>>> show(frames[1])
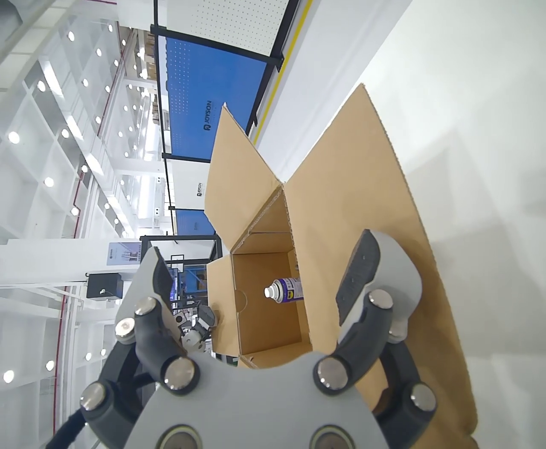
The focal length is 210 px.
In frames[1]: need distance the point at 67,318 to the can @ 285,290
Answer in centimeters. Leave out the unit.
499.3
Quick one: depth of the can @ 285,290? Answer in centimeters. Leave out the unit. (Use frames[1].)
37.3
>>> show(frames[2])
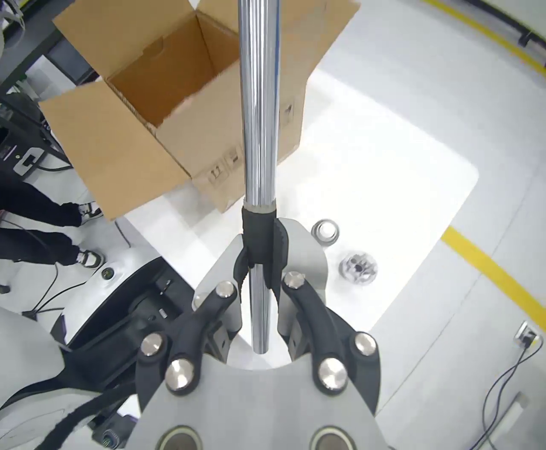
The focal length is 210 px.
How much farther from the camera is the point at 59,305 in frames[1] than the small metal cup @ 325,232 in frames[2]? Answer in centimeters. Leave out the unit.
317.4
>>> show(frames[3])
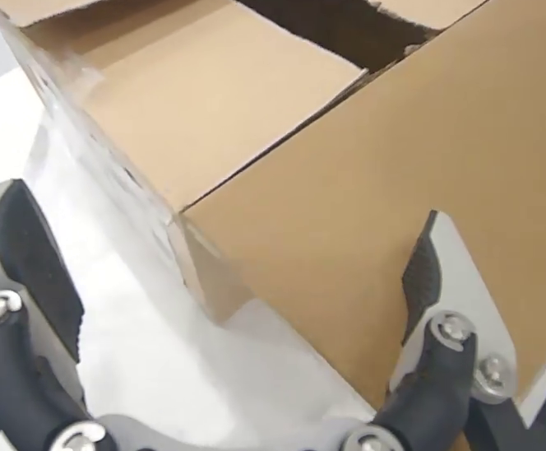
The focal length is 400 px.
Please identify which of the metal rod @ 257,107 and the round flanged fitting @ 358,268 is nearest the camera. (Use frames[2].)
metal rod
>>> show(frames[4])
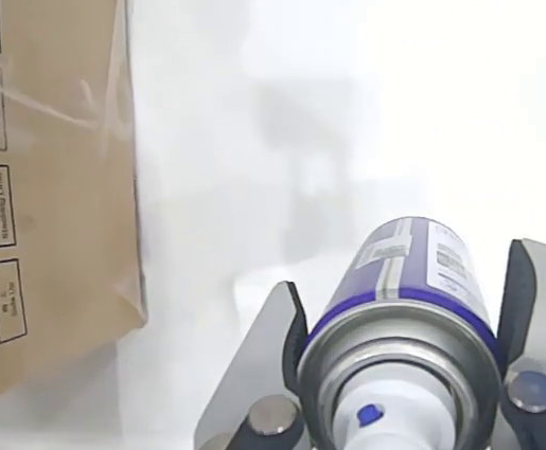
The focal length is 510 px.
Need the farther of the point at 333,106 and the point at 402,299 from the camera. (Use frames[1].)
point at 333,106
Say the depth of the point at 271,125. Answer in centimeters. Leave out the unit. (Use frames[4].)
31.5
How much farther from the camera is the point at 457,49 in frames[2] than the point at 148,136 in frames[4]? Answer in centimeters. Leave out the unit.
97.8
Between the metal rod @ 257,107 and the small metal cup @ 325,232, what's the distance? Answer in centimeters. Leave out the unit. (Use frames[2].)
26.5
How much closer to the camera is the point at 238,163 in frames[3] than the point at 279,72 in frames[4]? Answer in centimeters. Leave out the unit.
14.2
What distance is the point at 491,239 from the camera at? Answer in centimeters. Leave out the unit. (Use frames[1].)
17.6
